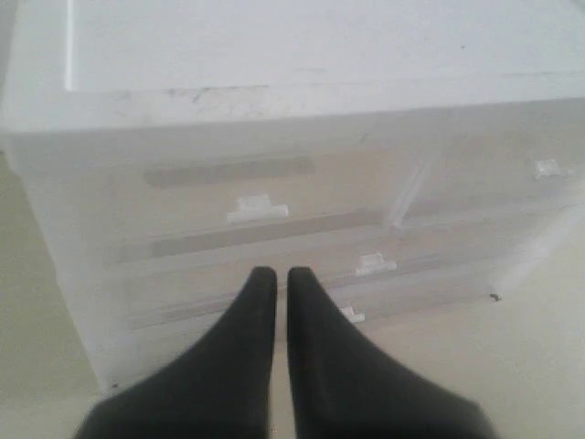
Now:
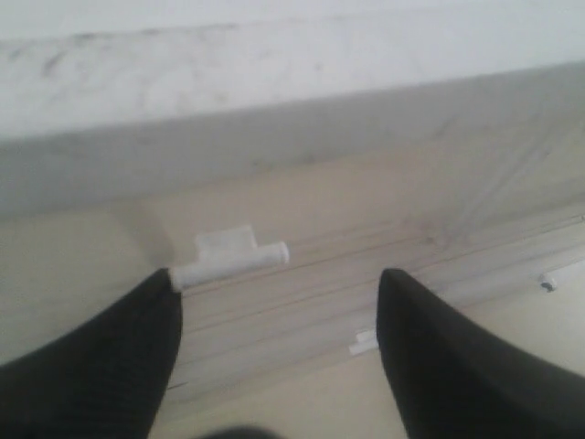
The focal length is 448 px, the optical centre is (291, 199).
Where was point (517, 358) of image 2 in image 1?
on the gripper
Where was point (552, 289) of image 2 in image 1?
[498, 299]
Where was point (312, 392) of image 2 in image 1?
hidden
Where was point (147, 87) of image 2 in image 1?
[232, 109]
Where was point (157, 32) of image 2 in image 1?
[235, 87]
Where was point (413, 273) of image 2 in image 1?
[373, 254]
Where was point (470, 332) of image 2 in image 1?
on the gripper
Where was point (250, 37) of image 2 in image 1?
[274, 91]
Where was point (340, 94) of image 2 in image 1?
[312, 116]
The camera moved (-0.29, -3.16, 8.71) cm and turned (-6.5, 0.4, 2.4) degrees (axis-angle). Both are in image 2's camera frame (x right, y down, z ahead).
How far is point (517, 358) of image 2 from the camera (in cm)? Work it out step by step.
Same point in image 1: it moves with the camera, so can't triangulate
Depth ≈ 7.5 cm
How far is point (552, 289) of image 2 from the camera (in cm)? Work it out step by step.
Same point in image 1: (498, 299)
Lens distortion: small
With the camera's turn undone = (498, 299) rotated by (6.5, -0.4, -2.4) degrees = (494, 238)
Disparity in x = 494 − 552 = -58 px
Pixels from centre = 494 − 291 = 203 px
Depth = (focal length × move right − pixels from centre × move ahead) ÷ disparity = (448 × (-0.29) − 203 × 8.71) ÷ (-58) = (-129.92 − 1768.13) ÷ (-58) = -1898.05 ÷ (-58) = 32.7 cm
